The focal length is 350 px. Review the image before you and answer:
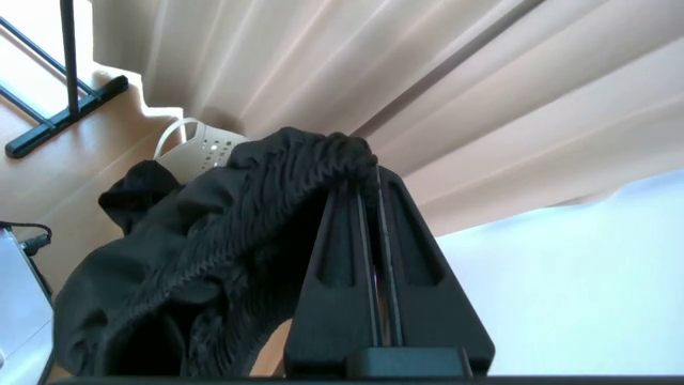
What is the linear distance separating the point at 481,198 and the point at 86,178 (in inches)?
43.68

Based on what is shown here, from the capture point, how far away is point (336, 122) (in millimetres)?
820

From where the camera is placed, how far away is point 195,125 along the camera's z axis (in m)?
0.88

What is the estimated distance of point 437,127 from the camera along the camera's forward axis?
696 mm

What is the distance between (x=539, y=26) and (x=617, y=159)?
266 millimetres

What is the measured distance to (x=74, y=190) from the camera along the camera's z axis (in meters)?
1.00

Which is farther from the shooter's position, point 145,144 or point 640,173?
point 145,144

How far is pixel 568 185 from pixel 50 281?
1.25 meters

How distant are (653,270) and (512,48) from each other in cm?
38.7

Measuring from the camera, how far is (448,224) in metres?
0.85

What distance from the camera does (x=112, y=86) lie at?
3.689ft

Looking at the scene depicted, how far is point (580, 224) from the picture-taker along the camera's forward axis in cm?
64.1

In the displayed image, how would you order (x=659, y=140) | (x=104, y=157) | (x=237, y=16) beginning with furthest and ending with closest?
1. (x=104, y=157)
2. (x=237, y=16)
3. (x=659, y=140)

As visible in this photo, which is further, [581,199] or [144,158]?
[144,158]

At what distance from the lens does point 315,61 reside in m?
0.72

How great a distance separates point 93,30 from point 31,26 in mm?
267

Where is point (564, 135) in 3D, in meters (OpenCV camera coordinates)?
(0.382, -0.100, 0.586)

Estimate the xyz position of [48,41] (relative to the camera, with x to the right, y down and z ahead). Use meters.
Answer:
(-0.921, -0.480, 1.070)

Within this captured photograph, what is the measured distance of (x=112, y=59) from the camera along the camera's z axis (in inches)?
42.72

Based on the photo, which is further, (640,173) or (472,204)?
(472,204)

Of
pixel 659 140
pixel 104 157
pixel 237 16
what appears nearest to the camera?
pixel 659 140

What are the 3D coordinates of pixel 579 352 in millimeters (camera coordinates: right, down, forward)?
(348, 231, 499)

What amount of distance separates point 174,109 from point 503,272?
1148mm
